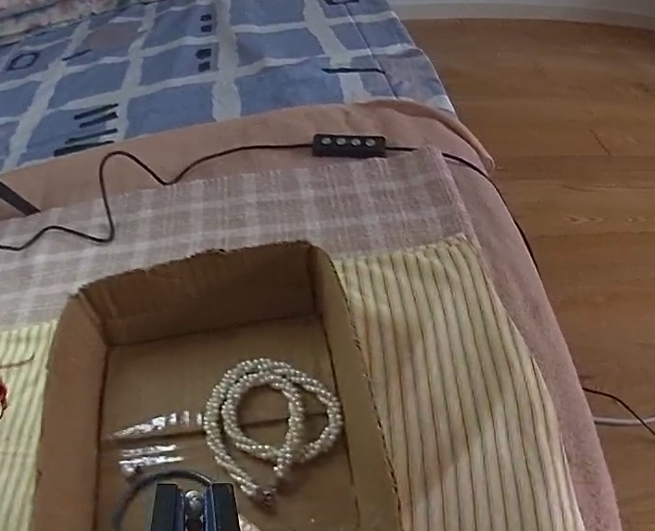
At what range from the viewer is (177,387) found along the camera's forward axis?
0.35 metres

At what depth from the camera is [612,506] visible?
0.30 meters

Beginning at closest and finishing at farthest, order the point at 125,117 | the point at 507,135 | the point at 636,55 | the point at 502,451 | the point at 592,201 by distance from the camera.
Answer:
1. the point at 502,451
2. the point at 125,117
3. the point at 592,201
4. the point at 507,135
5. the point at 636,55

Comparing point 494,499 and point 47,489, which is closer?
point 47,489

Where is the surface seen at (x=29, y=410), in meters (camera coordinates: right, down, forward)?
(-0.206, 0.099, 0.349)

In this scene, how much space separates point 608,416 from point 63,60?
3.254 feet

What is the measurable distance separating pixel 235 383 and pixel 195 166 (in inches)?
10.67

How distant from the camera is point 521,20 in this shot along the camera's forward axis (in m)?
1.59

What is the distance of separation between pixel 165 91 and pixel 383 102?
0.29 metres

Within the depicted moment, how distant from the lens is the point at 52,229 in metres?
0.49

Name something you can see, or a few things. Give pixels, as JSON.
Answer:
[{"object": "red cord", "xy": [0, 390]}]

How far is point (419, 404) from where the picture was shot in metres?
0.34

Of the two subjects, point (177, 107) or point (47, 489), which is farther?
point (177, 107)

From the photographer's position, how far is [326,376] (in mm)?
349

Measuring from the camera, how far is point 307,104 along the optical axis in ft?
2.09

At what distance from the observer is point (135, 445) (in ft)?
1.06

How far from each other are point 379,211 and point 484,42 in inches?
48.21

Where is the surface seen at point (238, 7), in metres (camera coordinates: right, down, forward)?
(-0.131, -0.453, 0.919)
